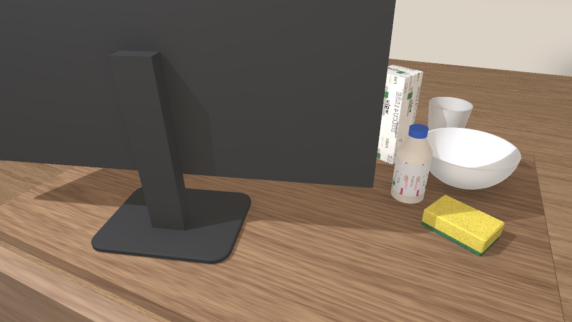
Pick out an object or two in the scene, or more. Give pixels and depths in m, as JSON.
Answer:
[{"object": "bowl", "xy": [472, 156], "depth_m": 0.746}, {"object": "sponge", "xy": [462, 224], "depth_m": 0.547}, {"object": "box", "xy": [398, 110], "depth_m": 0.706}, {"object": "bottle", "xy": [412, 166], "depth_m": 0.611}]

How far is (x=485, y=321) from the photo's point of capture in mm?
441

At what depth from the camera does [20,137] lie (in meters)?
0.572

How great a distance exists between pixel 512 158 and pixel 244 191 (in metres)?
0.495

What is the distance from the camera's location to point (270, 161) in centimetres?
52.2

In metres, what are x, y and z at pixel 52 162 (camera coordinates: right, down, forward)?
(-0.370, 0.003, 0.587)

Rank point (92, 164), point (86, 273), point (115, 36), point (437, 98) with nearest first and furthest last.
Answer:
1. point (115, 36)
2. point (86, 273)
3. point (92, 164)
4. point (437, 98)

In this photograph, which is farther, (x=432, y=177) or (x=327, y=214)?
(x=432, y=177)

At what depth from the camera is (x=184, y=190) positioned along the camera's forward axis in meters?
0.565

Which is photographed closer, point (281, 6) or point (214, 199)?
point (281, 6)

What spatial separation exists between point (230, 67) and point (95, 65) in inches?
7.31

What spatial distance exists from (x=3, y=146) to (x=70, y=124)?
0.140 meters

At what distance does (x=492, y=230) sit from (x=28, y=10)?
2.271 ft

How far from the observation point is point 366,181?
1.680 ft

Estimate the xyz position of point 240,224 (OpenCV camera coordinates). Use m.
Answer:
(-0.073, 0.102, 0.590)

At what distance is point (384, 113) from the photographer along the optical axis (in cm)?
73.3

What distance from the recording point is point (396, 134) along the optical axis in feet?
2.392

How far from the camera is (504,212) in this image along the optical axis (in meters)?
0.620
